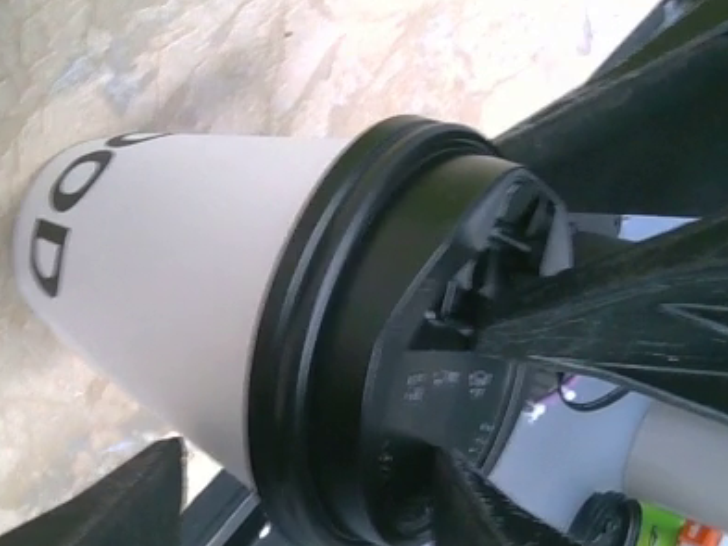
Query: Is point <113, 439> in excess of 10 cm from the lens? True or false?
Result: True.
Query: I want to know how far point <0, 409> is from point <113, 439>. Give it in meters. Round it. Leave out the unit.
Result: 0.04
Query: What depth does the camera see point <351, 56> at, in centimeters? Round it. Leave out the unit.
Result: 28
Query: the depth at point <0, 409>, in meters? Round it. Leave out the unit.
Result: 0.19
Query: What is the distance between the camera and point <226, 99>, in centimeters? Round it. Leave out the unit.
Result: 23
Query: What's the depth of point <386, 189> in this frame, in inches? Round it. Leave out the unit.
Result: 5
